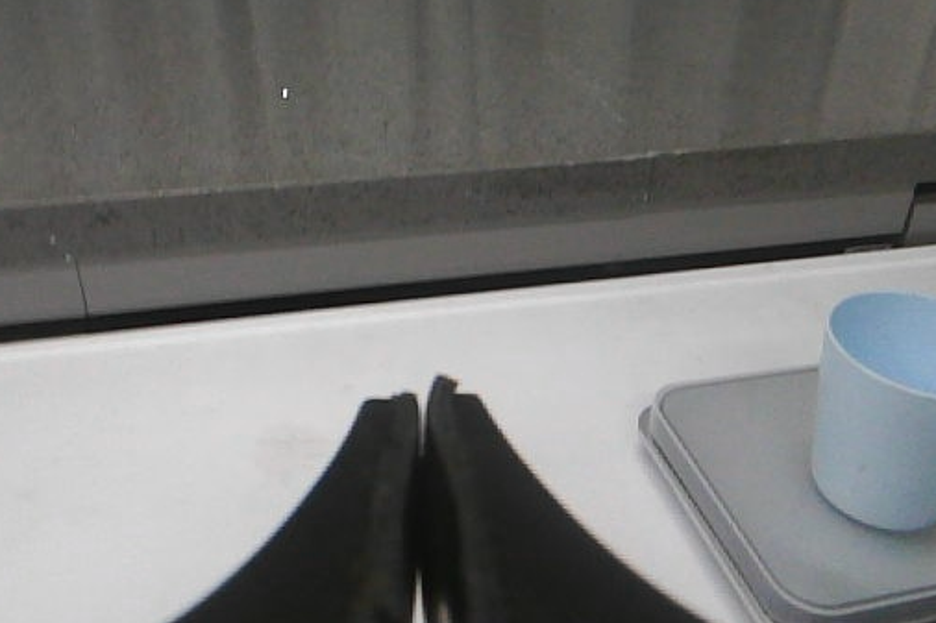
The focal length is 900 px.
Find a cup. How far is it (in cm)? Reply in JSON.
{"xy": [888, 435], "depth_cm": 36.0}
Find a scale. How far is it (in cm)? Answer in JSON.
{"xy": [892, 618], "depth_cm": 36.7}
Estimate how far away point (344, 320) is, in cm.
59.9
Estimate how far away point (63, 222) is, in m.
0.545
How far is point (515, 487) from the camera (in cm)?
9.3
